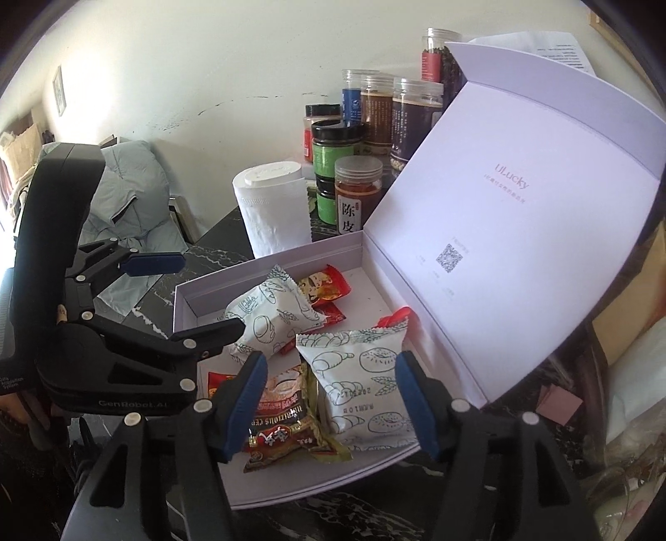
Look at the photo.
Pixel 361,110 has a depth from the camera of 298 mm.
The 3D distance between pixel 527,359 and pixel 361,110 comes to 355 mm.
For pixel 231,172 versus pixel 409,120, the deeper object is pixel 231,172.
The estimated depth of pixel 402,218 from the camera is 241 mm.
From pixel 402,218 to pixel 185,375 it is 226 mm.
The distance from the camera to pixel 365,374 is 169 mm.
